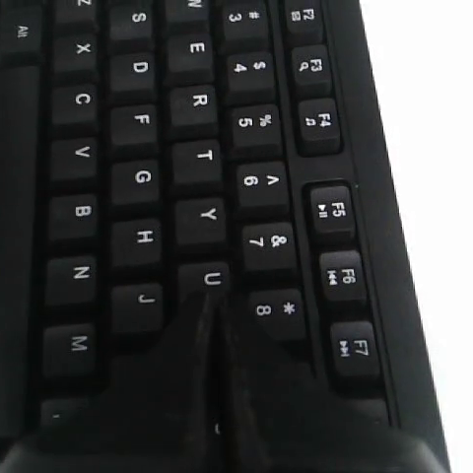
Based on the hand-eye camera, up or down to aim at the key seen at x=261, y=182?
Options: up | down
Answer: up
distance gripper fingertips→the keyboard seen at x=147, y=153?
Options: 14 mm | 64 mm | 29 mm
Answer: 64 mm
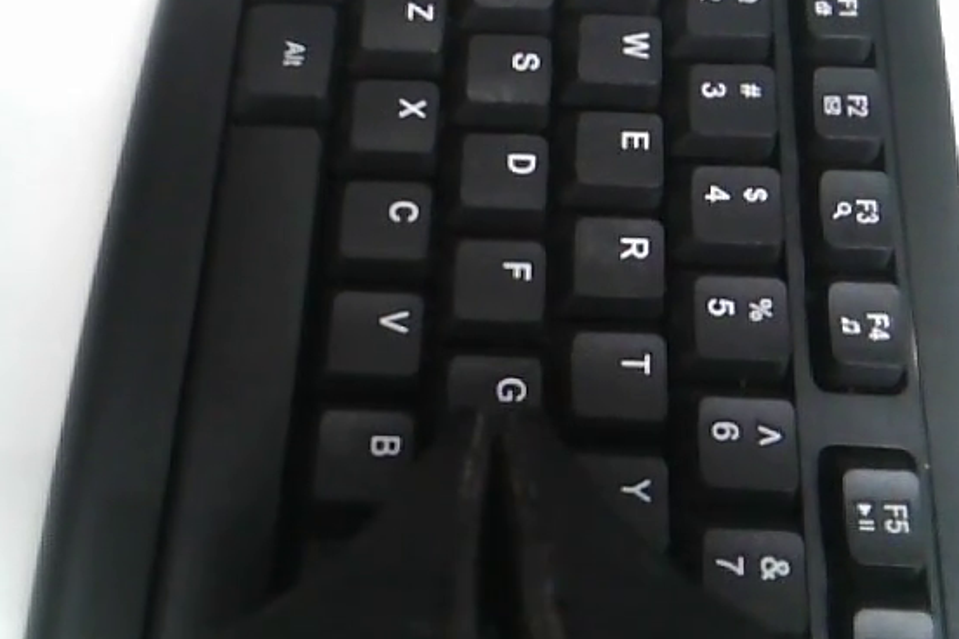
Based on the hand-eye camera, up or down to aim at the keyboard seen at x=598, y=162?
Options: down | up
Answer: up
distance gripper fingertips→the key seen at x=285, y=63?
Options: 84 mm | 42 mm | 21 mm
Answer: 84 mm
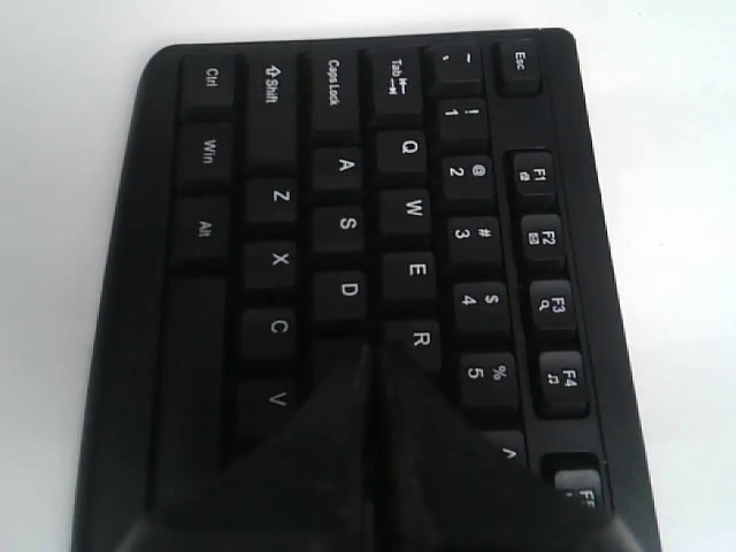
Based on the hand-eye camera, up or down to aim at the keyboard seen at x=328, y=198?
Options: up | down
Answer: up
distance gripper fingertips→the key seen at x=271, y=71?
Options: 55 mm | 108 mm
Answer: 108 mm
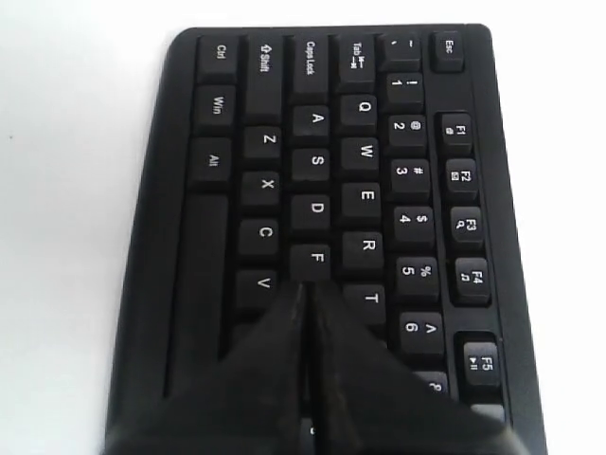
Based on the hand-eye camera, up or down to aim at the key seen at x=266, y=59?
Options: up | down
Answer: up
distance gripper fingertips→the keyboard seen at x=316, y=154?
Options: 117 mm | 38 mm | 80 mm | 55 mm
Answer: 80 mm
